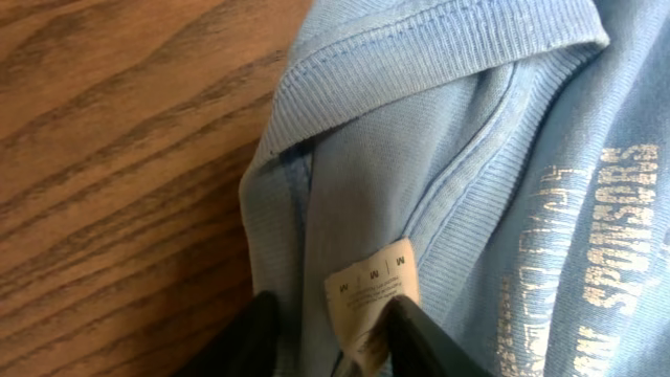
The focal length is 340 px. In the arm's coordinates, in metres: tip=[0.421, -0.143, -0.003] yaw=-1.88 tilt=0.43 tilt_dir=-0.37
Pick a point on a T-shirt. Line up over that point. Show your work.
T-shirt: at (466, 136)
Spot straight below the gripper: (332, 309)
Error right in the picture ≈ 0.034 m
Error up in the picture ≈ 0.048 m
Picture right, in the arm's axes = (cos(yaw), sin(yaw)) = (cos(-1.88), sin(-1.88)) = (-0.304, -0.953)
Picture up, in the arm's axes = (-sin(yaw), cos(yaw)) = (0.953, -0.304)
Move = error right * picture right + error up * picture up = 0.034 * (-0.304, -0.953) + 0.048 * (0.953, -0.304) = (0.035, -0.047) m
New position = tip + move = (0.421, -0.143) + (0.035, -0.047) = (0.456, -0.190) m
Distance to move = sqrt(0.035^2 + (-0.047)^2) = 0.059 m
Lined up before the move (within 0.02 m)? 0.059 >= 0.02, so no
